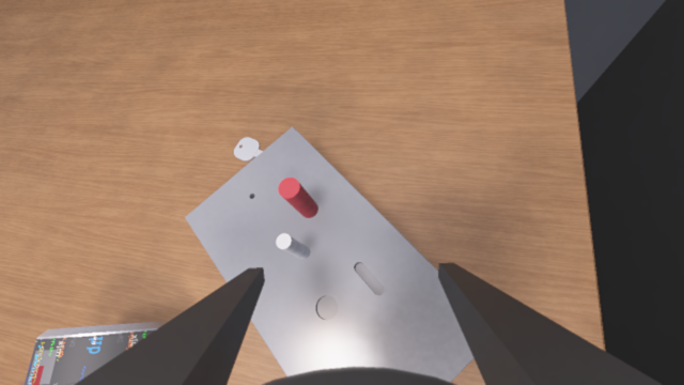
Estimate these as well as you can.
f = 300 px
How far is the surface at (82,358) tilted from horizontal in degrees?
23
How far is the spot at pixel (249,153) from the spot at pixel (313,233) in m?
0.133
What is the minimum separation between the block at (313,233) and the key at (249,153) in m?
0.017
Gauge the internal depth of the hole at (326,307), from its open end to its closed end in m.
0.004
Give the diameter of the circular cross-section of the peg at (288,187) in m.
0.013
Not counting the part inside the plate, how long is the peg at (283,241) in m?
0.039
